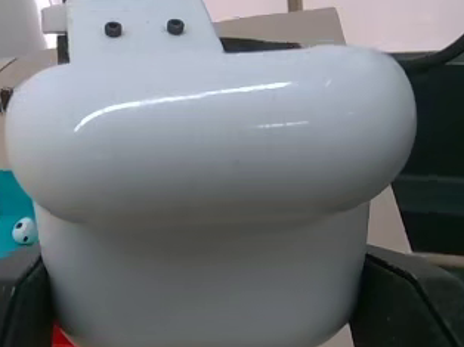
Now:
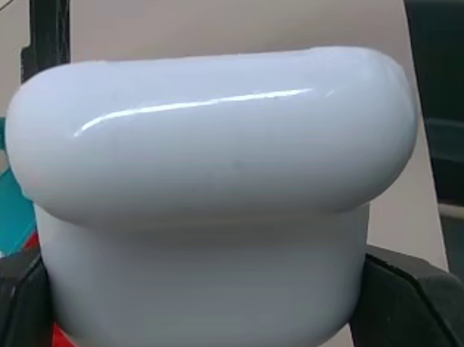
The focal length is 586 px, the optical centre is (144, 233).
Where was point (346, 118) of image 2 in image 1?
moved
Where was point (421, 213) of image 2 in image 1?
[385, 225]
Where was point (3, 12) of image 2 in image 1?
out of view
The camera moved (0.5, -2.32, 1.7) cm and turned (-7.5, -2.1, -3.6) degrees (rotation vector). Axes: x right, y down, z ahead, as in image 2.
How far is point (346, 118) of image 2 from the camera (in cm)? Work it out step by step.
In image 1: it moved, so can't triangulate
Depth by eye ≈ 6.8 cm
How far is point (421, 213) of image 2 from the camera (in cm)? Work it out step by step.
In image 1: (385, 225)
Lens distortion: small
With the camera's turn undone = (385, 225) rotated by (7.5, 2.1, 3.6) degrees = (415, 163)
Shift in y = 163 - 213 = -50 px
Pixels from centre = 163 - 233 = -70 px
Depth = (focal length · move down - pixels from centre · move ahead) / shift = (586 · (-2.32) - (-70) · 1.7) / (-50) = (-1359.52 - (-119)) / (-50) = -1240.52 / (-50) = 24.8 cm
